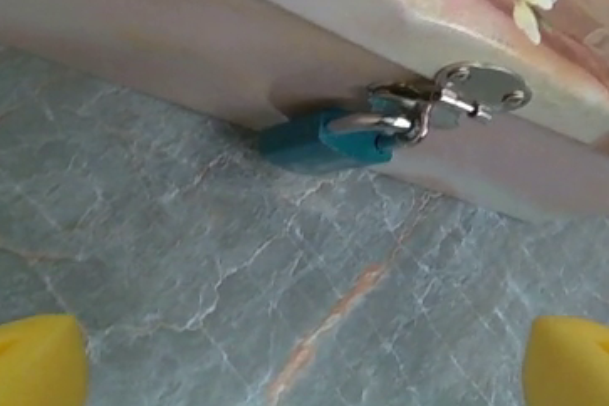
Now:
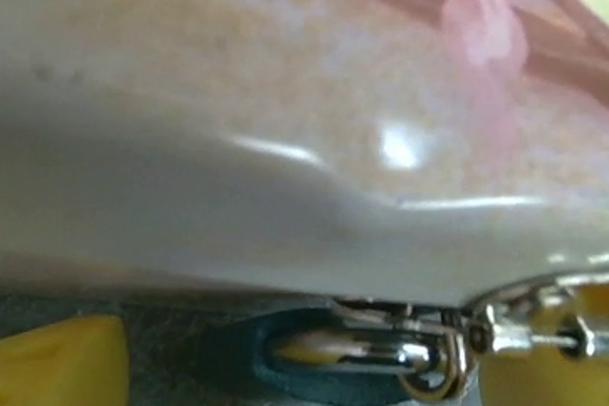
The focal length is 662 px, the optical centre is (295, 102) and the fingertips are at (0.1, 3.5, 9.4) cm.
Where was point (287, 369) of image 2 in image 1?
[337, 134]
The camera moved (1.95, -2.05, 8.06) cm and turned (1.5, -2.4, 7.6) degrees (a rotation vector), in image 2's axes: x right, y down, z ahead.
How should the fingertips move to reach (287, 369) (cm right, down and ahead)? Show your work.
Match in image 1: (337, 134)
Lens distortion: small
With the camera's turn undone = (337, 134) rotated by (-1.5, 2.4, -7.6) degrees = (370, 144)
Parallax in y = 144 − 369 = -225 px
Pixels from centre = 144 − 102 = 42 px
Depth = (focal length × move down − pixels from centre × move ahead) ÷ parallax = (662 × (-2.05) − 42 × 8.06) ÷ (-225) = (-1357.1 − 338.52) ÷ (-225) = -1695.62 ÷ (-225) = 7.5 cm
Right of the camera = (x − centre x) × depth ÷ focal length = (287 − 295) × 7.5 ÷ 662 = -0.1 cm
Down from the camera = (y − centre y) × depth ÷ focal length = (369 − 102) × 7.5 ÷ 662 = 3.0 cm
From the fingertips = (right, down, depth) − fingertips = (-0.1, 3.0, 7.5) − (0.1, 3.5, 9.4) = (-0.2, -0.5, -1.9) cm
Between the fingers? maybe
